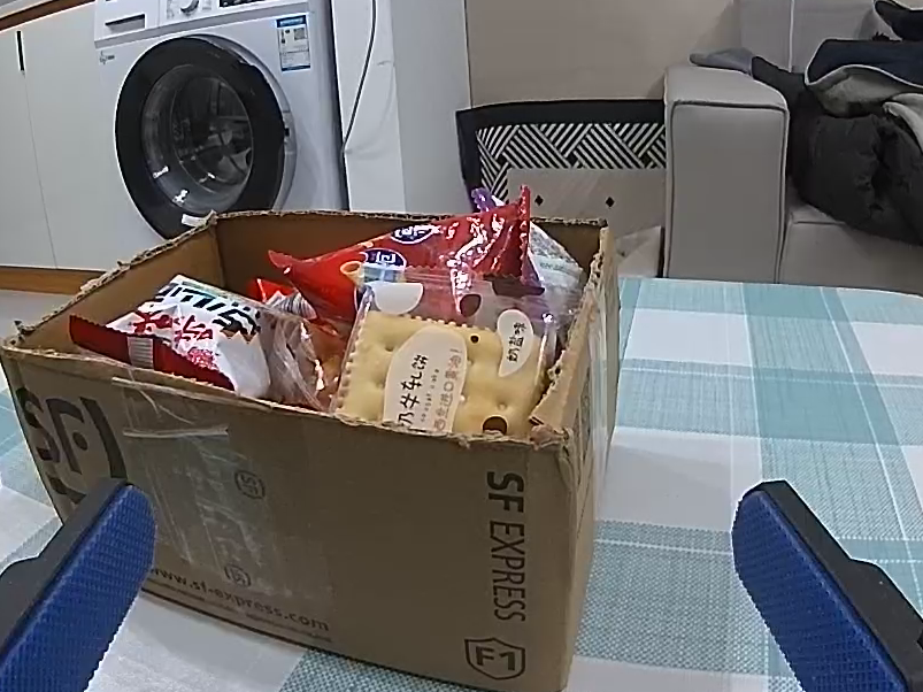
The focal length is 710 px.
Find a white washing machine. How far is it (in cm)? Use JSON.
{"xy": [216, 58], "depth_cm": 157.0}
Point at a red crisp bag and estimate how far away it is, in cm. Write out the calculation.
Pixel: (484, 245)
Edge pixels: (300, 291), (529, 233)
Size in the image = √((529 − 300)² + (291 − 233)²) = 236 px
True size ≈ 9.2 cm
Depth = focal length × true size ÷ size in the image = 710 × 9.2 ÷ 236 = 27.7 cm
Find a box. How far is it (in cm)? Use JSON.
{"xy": [440, 556], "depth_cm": 19.5}
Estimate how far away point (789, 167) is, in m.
1.215
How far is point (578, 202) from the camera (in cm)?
226.5
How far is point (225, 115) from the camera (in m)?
1.787
